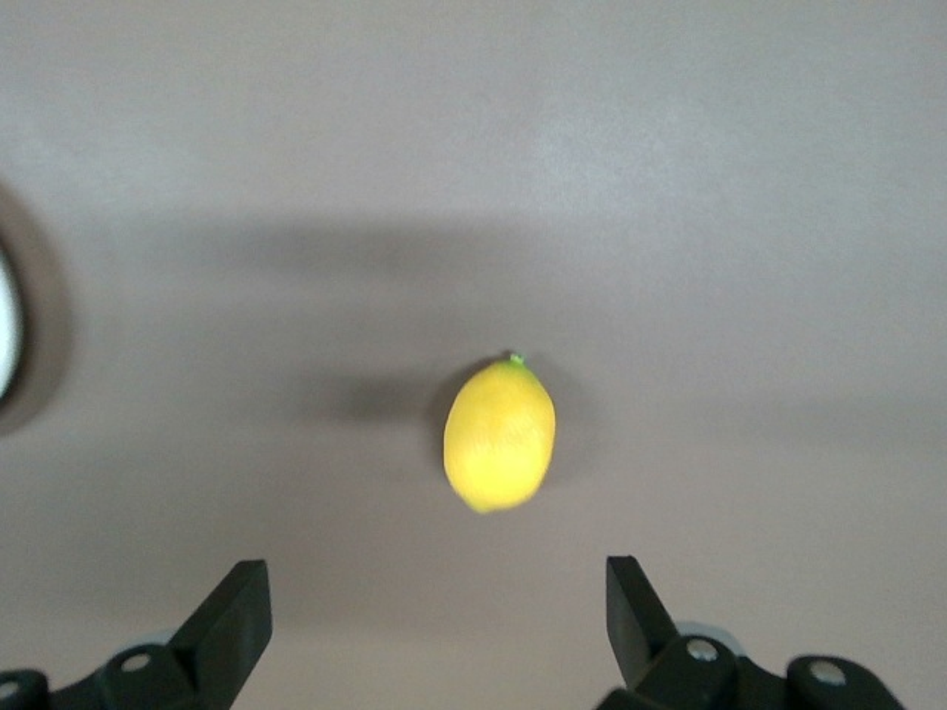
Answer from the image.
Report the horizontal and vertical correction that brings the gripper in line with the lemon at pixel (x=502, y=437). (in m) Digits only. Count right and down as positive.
[+0.024, -0.008]
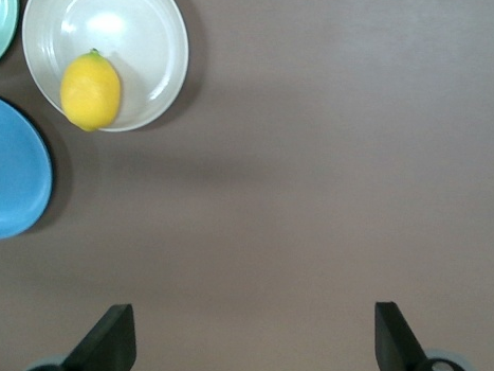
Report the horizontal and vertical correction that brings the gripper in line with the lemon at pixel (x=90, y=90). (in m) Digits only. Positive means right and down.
[-0.196, -0.101]
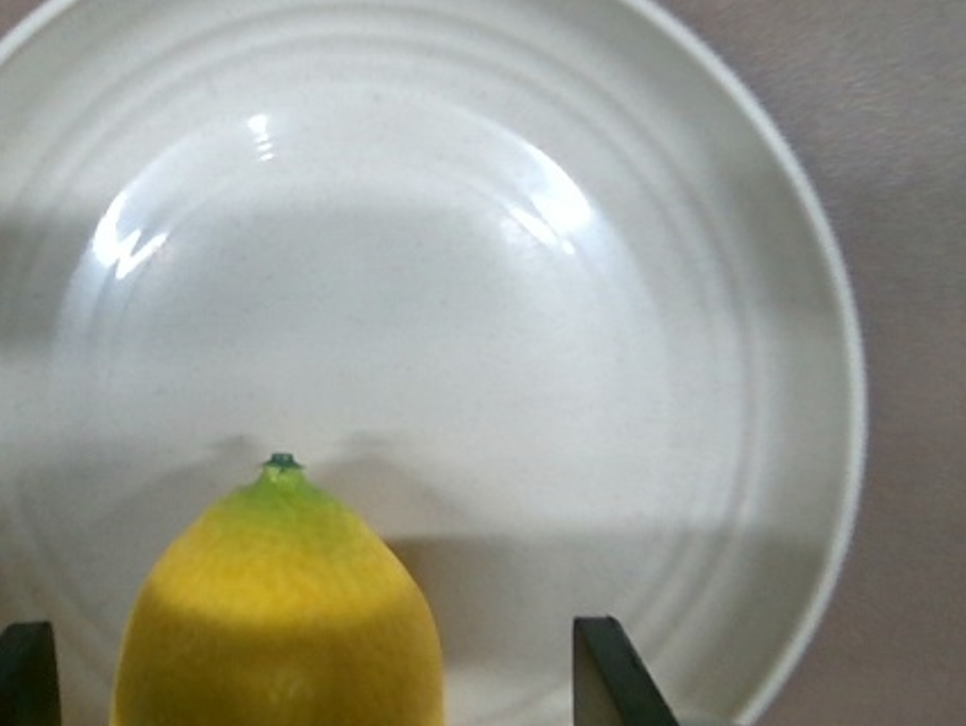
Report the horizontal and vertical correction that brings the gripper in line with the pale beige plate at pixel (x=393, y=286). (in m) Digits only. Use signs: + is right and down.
[+0.015, -0.062]
